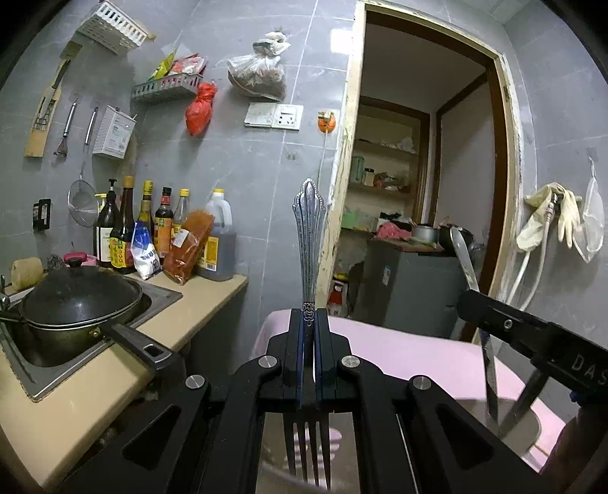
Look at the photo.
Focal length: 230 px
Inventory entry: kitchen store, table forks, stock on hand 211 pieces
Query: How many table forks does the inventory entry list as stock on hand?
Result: The inventory entry lists 211 pieces.
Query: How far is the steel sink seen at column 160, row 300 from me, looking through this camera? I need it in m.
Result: Somewhere near 0.42 meters.
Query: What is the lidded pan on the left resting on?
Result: The lidded pan is resting on a gas stove set into the counter.
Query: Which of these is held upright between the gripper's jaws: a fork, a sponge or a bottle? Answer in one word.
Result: Fork
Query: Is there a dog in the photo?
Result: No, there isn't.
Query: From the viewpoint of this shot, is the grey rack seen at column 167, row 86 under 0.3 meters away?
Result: no
